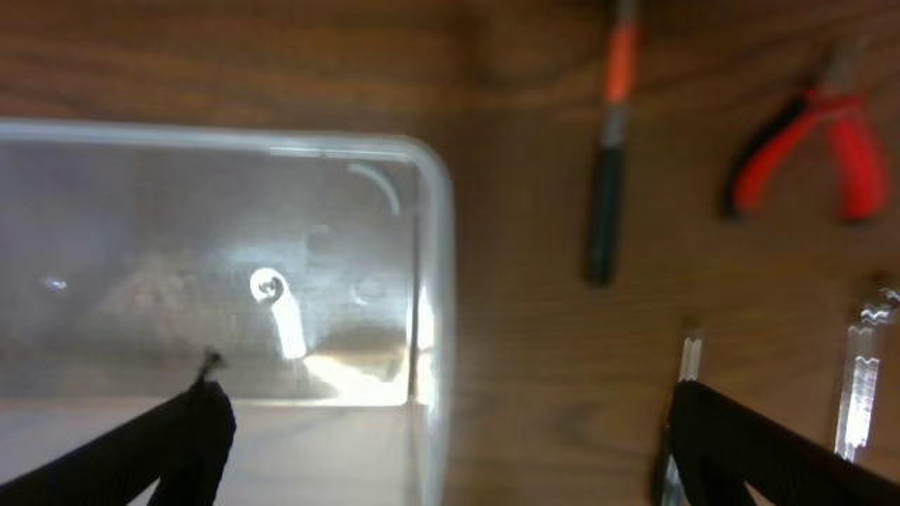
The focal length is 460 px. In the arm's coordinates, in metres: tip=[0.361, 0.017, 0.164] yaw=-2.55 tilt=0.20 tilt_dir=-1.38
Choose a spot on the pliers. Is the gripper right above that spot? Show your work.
Pliers: at (830, 103)
Spot straight below the gripper: (423, 238)
Offset right in the picture ≈ 0.227 m
Offset up in the picture ≈ 0.075 m
Picture right, in the arm's axes = (cos(yaw), sin(yaw)) = (cos(-2.55), sin(-2.55)) = (-0.830, -0.558)
Picture up, in the arm's axes = (-sin(yaw), cos(yaw)) = (0.558, -0.830)
Move = offset right * picture right + offset up * picture up = 0.227 * (-0.830, -0.558) + 0.075 * (0.558, -0.830) = (-0.147, -0.189) m
Goal = tip + move = (0.361, 0.017) + (-0.147, -0.189) = (0.214, -0.172) m
Length of the move = sqrt((-0.147)^2 + (-0.189)^2) = 0.239 m
Lined up (within 0.02 m)? 0.239 >= 0.02, so no
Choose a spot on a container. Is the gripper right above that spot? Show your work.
Container: at (248, 243)
Spot straight below the gripper: (423, 238)
Offset right in the picture ≈ -0.100 m
Offset up in the picture ≈ -0.002 m
Picture right, in the arm's axes = (cos(yaw), sin(yaw)) = (cos(-2.55), sin(-2.55)) = (-0.830, -0.558)
Picture up, in the arm's axes = (-sin(yaw), cos(yaw)) = (0.558, -0.830)
Move = offset right * picture right + offset up * picture up = -0.100 * (-0.830, -0.558) + (-0.002) * (0.558, -0.830) = (0.082, 0.057) m
Goal = tip + move = (0.361, 0.017) + (0.082, 0.057) = (0.443, 0.074) m
Length of the move = sqrt(0.082^2 + 0.057^2) = 0.100 m
Lined up (within 0.02 m)? 0.100 >= 0.02, so no
